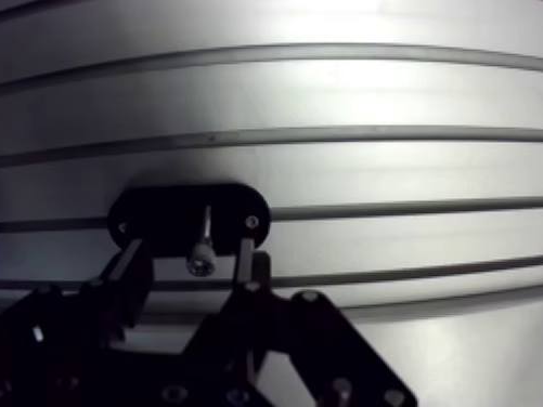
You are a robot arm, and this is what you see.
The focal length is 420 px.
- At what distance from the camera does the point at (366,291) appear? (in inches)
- 11.1 in
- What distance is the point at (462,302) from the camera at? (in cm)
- 28.4 cm
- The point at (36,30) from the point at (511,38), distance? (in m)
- 0.303 m
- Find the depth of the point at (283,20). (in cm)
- 22.0 cm
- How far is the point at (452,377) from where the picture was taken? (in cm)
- 30.1 cm
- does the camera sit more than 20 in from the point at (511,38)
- No
